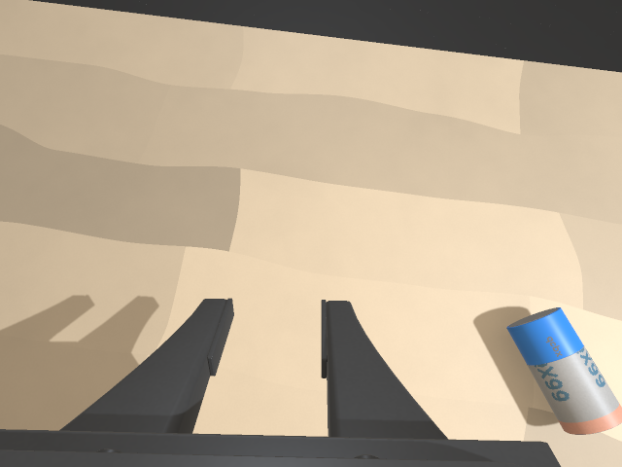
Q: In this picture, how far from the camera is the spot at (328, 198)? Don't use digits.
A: twenty-two centimetres
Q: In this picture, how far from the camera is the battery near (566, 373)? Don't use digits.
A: sixteen centimetres
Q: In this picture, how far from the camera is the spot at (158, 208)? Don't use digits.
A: twenty-one centimetres
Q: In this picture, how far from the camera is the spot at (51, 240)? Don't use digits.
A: twenty-one centimetres
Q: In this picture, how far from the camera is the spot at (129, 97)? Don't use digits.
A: twenty-four centimetres
